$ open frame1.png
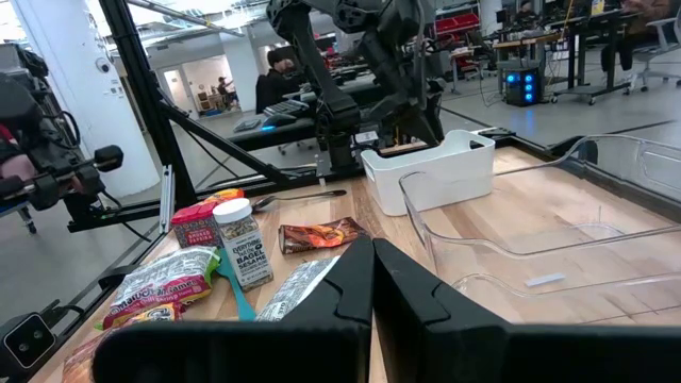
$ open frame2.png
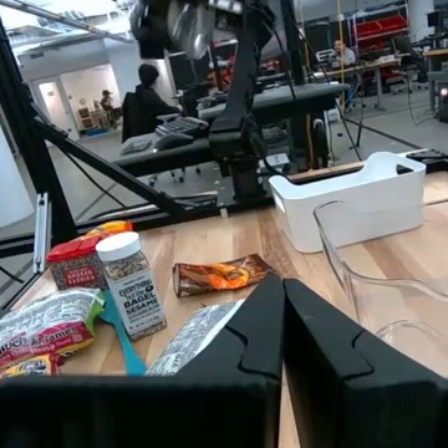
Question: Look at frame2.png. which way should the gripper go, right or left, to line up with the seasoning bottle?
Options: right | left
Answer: left

